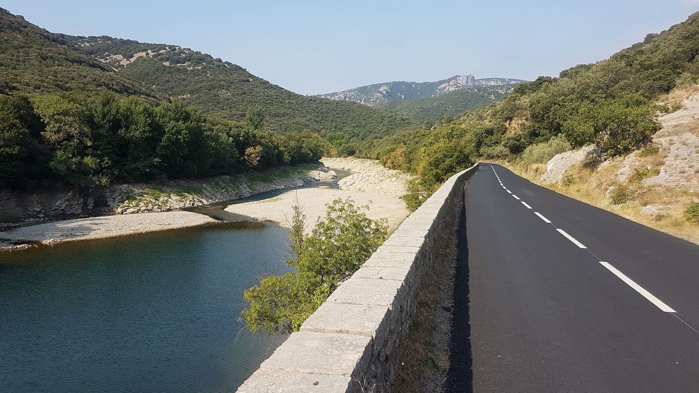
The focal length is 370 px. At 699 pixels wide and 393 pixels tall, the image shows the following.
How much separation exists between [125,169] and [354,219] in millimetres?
35562

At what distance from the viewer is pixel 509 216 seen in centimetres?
1322

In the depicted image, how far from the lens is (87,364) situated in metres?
11.3

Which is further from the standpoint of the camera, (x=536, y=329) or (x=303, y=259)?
(x=303, y=259)

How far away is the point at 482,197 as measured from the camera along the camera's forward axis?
62.9ft

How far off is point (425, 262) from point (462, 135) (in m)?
73.6

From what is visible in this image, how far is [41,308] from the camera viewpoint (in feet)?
49.4

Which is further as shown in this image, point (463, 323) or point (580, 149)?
point (580, 149)

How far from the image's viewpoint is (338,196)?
157 feet

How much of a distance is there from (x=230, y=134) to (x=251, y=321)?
178 ft

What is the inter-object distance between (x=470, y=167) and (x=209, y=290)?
31848 millimetres

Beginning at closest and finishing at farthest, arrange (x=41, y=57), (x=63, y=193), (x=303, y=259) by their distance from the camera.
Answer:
(x=303, y=259) → (x=63, y=193) → (x=41, y=57)

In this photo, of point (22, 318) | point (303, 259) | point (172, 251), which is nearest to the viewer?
point (303, 259)

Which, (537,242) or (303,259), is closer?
(537,242)

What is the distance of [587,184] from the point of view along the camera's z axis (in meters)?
20.4

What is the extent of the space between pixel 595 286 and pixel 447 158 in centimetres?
3165

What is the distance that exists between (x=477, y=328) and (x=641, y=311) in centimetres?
239

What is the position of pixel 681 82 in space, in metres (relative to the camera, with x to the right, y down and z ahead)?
(31.64, -10.88, 35.12)

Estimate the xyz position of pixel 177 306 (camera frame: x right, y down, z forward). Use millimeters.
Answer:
(-7059, 4519, 15117)

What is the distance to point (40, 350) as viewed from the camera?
39.4 feet

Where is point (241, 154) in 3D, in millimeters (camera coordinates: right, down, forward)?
(-17760, -6942, 60812)

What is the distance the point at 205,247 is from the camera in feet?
81.3

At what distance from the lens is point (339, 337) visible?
288cm
